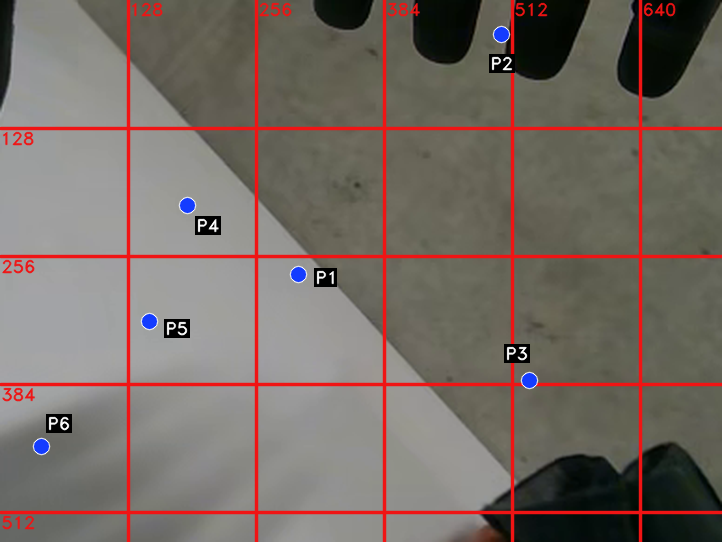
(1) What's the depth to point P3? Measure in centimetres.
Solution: 65.6
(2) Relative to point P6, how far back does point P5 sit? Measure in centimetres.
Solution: 11.7
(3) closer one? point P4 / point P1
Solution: point P4
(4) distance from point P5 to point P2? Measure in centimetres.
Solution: 42.4
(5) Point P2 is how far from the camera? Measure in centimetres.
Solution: 64.0
